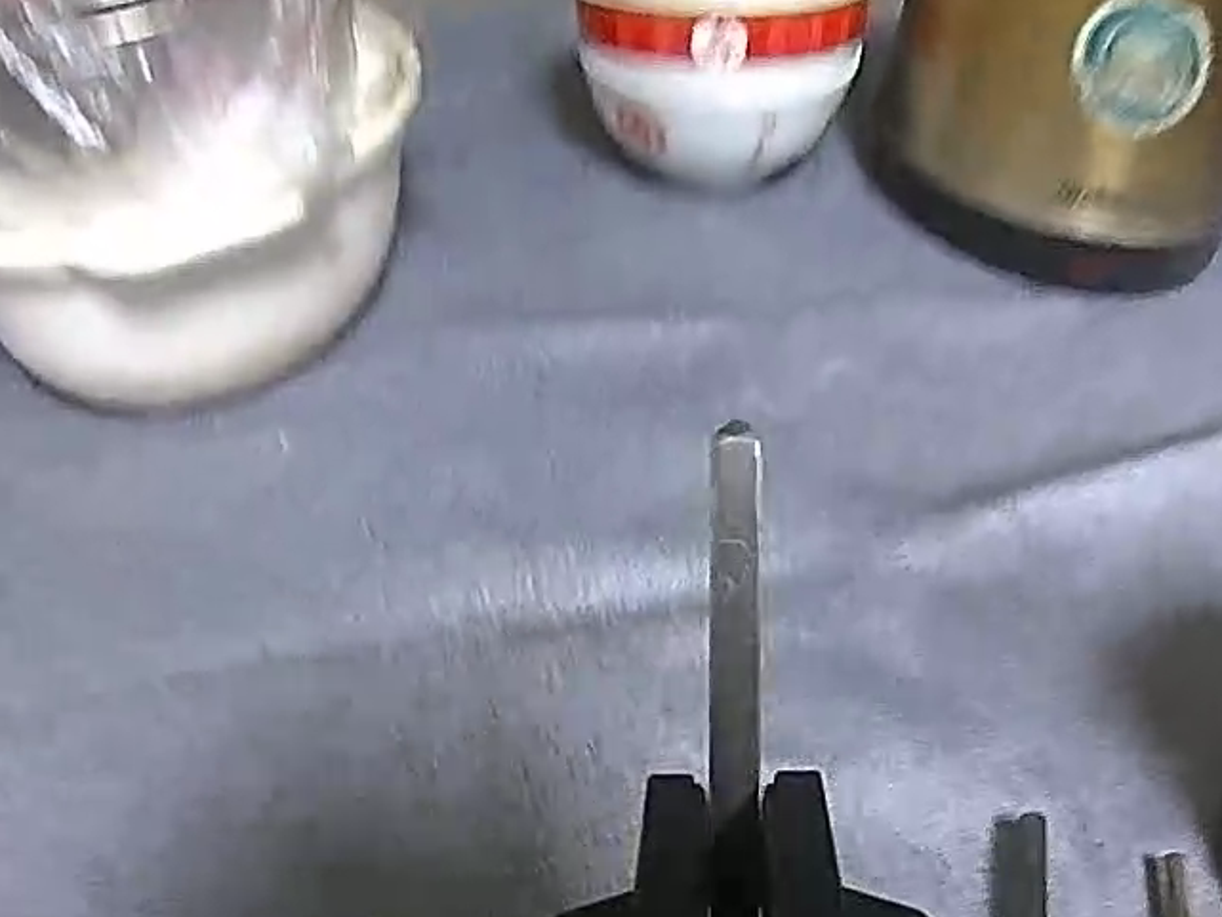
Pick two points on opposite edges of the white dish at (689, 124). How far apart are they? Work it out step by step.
Real span: about 9.2 cm
Edges: (599, 117), (836, 115)
Span in pixels = sqrt((836 - 599)^2 + (117 - 115)^2) = 237 px
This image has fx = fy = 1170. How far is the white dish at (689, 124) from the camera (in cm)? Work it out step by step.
Depth = focal length * real span / span in pixels = 1170 * 9.2 / 237 = 45.4 cm
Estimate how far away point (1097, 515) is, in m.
0.347
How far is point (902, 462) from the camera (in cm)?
35.9
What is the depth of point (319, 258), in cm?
34.1
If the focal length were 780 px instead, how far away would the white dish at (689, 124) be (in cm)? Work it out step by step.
Depth = focal length * real span / span in pixels = 780 * 9.2 / 237 = 30.3 cm
